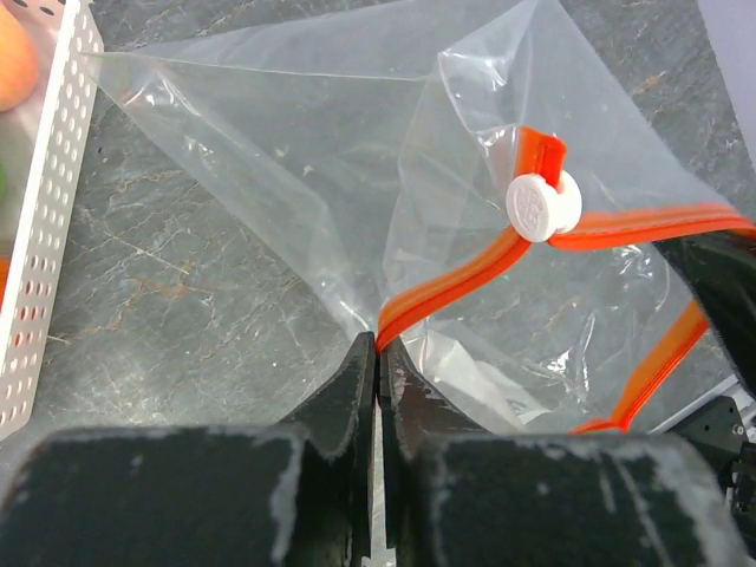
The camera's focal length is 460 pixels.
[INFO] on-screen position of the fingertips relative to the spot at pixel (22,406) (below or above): Above.
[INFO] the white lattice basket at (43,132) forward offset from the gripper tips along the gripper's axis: 136 millimetres.
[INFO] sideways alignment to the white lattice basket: Left 178 millimetres.
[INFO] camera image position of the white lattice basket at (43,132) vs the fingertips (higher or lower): Higher.
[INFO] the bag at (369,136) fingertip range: 287 millimetres.
